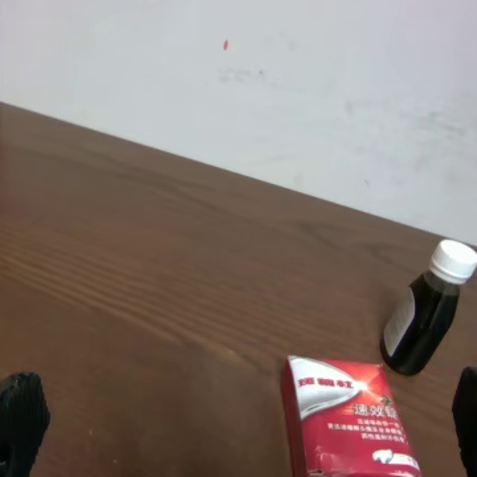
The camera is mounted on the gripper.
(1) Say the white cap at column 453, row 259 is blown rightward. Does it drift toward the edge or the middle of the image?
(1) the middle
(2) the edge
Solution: (2) the edge
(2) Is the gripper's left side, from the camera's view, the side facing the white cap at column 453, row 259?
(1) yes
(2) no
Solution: (2) no
